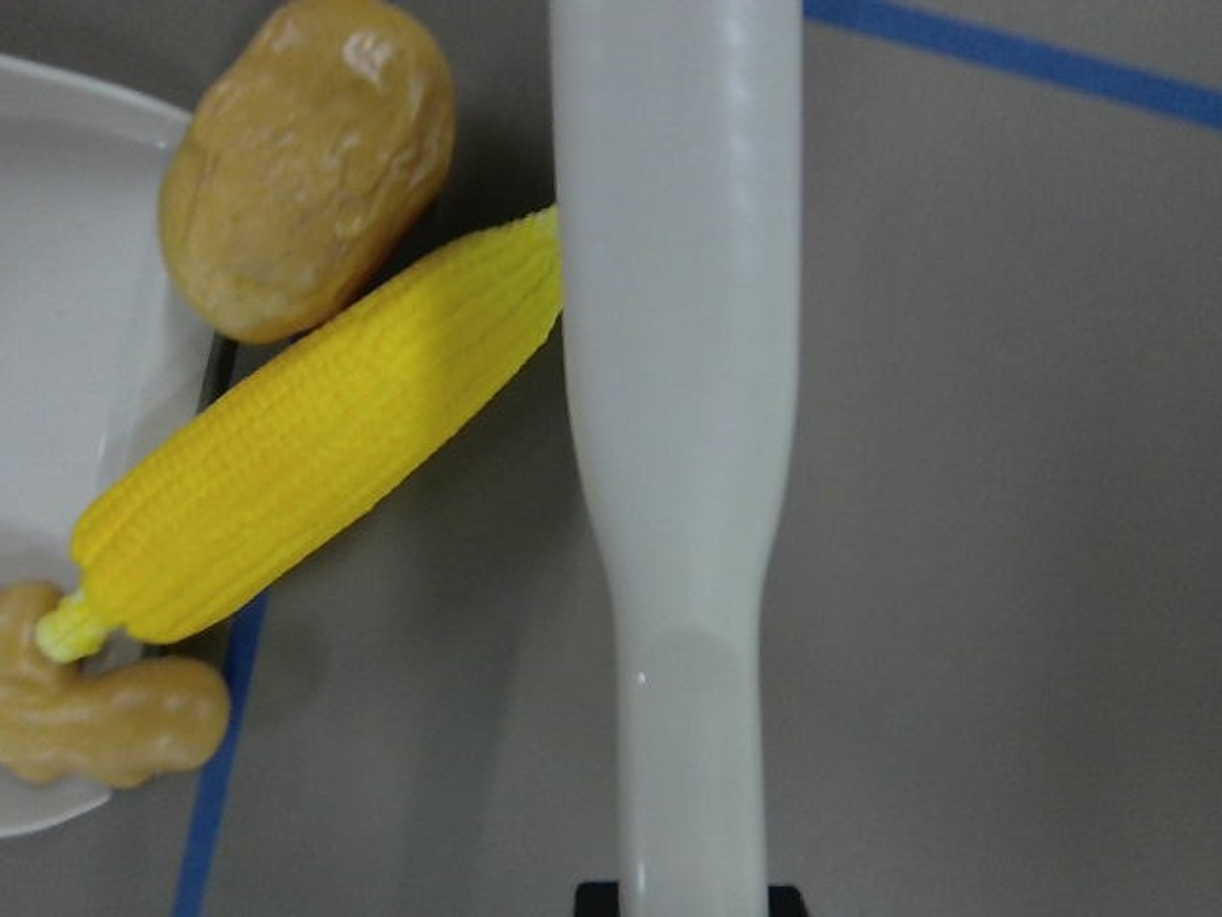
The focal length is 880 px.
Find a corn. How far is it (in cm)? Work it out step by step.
Location: (316, 438)
Edges: (256, 373), (362, 513)
Apparent size = sqrt((362 - 256)^2 + (513 - 373)^2) = 176 px
True size ≈ 4.8 cm
Depth = focal length * true size / apparent size = 880 * 4.8 / 176 = 24.0 cm
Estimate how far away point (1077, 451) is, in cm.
27.3
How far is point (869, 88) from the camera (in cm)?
25.7
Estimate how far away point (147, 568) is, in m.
0.25
